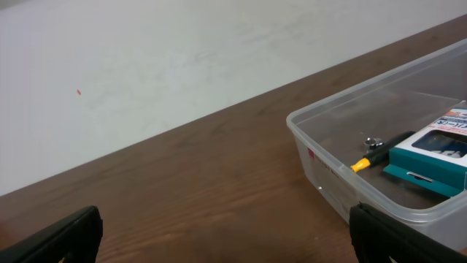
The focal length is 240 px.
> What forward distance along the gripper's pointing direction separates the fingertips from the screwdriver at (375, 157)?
19.4 centimetres.
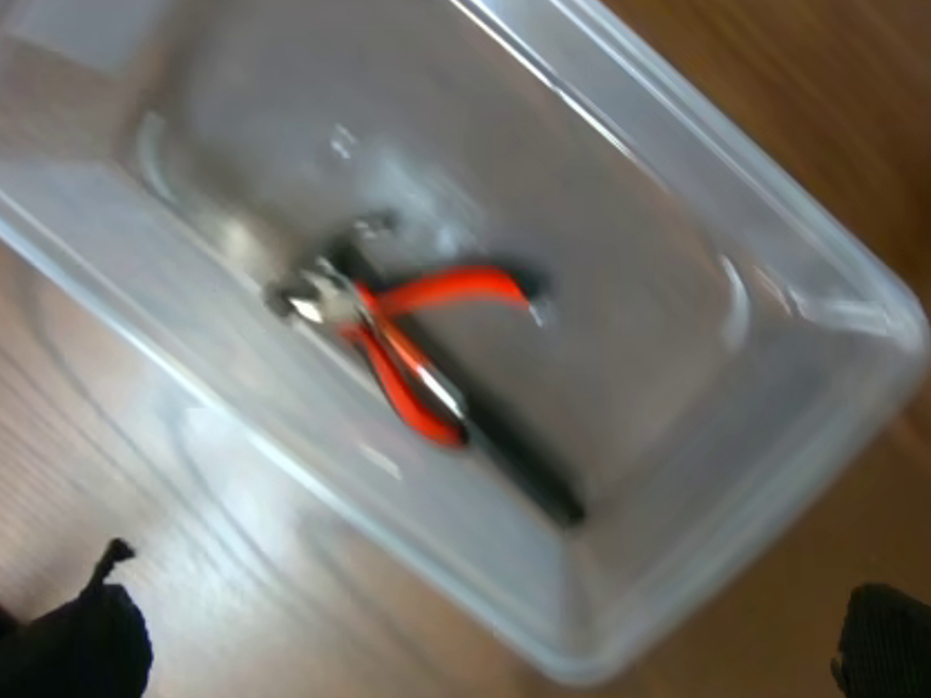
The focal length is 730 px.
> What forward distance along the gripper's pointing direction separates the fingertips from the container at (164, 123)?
28.0 centimetres.
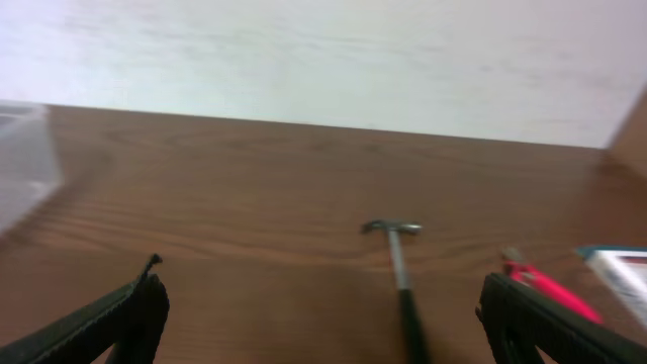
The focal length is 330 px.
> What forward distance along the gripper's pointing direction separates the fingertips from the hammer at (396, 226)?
24.8 centimetres.
